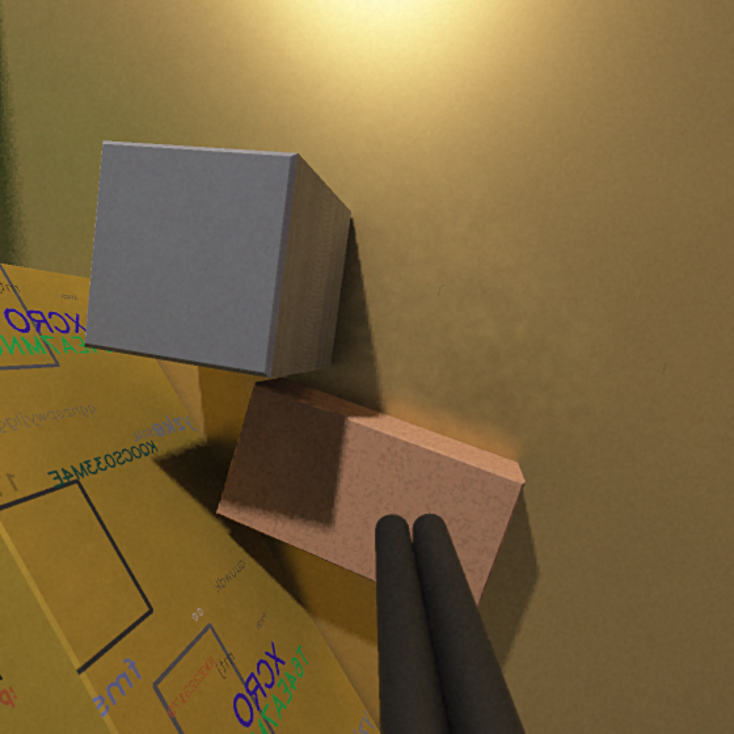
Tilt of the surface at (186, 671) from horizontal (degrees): 90
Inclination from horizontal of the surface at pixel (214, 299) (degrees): 0
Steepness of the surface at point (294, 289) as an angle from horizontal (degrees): 90
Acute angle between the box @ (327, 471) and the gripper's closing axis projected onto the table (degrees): 19
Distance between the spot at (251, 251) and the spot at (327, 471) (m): 0.075
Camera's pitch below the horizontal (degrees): 77
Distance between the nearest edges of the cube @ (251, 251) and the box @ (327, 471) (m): 0.007
